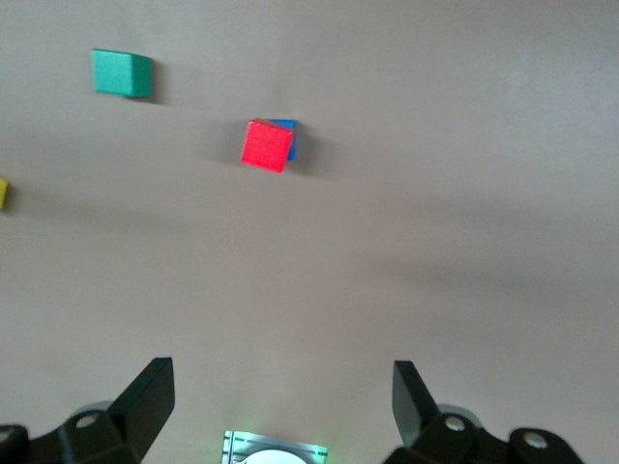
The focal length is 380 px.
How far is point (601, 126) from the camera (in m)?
0.48
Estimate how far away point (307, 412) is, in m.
0.67
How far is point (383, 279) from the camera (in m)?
0.57
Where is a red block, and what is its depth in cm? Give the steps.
Position in the image: (267, 139)
Edges: (261, 168), (272, 123)
Apparent size = √((272 - 261)² + (168 - 123)²) = 46 px
True size ≈ 5.2 cm
Depth = focal length × true size / apparent size = 380 × 5.2 / 46 = 43.0 cm
